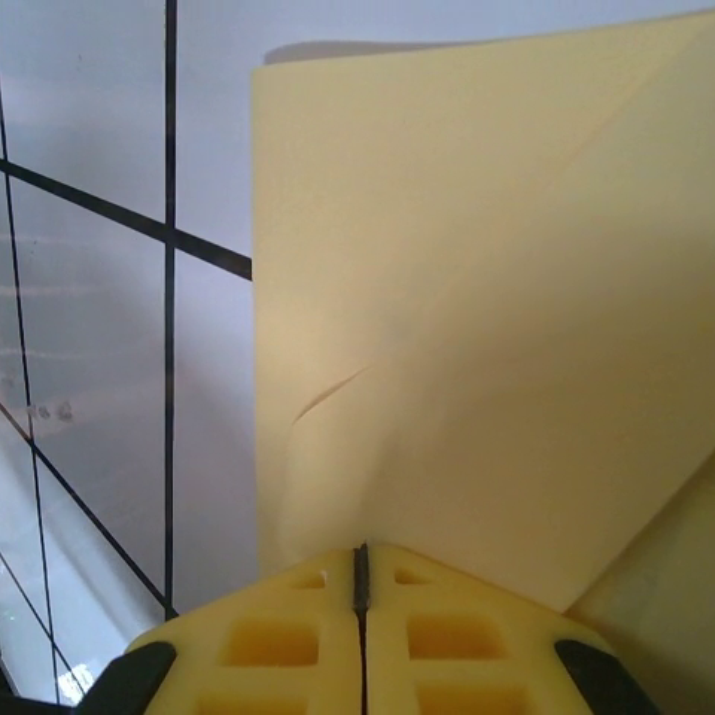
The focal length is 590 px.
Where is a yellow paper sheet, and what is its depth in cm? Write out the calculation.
Position in the image: (541, 252)
Edges: (540, 38), (546, 603)
Size in pixels = sqrt((546 - 540)^2 + (603 - 38)^2) = 565 px
Actual size ≈ 6.5 cm
Depth = focal length * actual size / size in pixels = 590 * 6.5 / 565 = 6.8 cm
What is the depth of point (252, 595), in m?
0.07
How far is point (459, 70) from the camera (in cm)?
6.8
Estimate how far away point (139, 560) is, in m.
0.17
